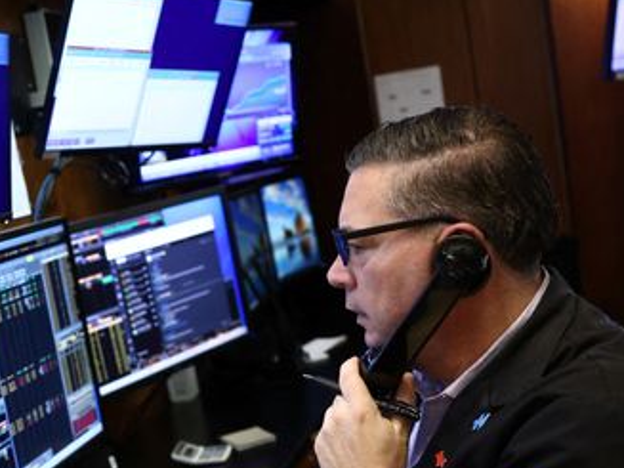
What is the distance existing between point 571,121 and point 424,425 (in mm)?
2724

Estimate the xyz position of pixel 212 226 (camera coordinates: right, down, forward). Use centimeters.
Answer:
(-25, -2, 270)

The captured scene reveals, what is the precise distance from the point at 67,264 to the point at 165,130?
63 cm

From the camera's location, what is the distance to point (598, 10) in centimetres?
403

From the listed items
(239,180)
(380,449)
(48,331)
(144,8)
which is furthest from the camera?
(239,180)

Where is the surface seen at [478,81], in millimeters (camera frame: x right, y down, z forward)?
(623, -573, 4220)

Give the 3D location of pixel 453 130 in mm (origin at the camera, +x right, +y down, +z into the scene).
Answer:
(188, -136, 1486)

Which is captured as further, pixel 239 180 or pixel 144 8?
pixel 239 180

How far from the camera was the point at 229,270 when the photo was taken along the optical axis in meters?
2.75

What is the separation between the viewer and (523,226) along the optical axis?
1465 millimetres

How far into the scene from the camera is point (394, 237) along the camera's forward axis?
1473mm

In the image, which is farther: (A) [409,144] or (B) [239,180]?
(B) [239,180]

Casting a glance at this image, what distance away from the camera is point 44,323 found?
1.93 metres

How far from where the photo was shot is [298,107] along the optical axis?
3980mm

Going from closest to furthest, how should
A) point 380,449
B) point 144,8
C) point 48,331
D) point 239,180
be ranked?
point 380,449 < point 48,331 < point 144,8 < point 239,180

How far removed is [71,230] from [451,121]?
3.08ft

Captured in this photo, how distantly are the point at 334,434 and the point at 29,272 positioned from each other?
704 millimetres

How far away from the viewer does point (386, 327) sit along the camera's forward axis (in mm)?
1509

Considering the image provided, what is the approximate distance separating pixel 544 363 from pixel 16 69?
148 cm

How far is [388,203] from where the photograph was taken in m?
1.48

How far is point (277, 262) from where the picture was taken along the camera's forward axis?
10.8ft

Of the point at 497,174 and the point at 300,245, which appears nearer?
the point at 497,174

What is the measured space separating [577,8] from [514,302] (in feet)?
9.19
